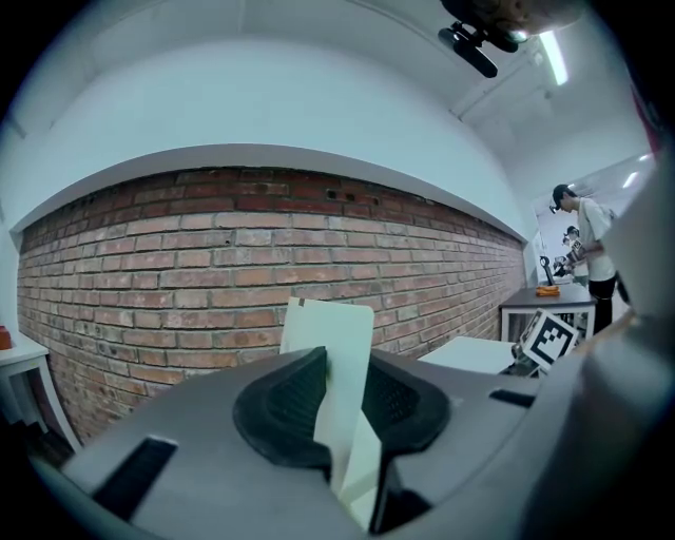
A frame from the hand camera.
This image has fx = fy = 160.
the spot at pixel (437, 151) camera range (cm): 69.1
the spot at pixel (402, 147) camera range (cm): 56.4
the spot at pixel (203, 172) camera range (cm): 40.7
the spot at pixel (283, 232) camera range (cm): 48.5
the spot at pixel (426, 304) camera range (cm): 65.6
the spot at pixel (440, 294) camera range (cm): 69.9
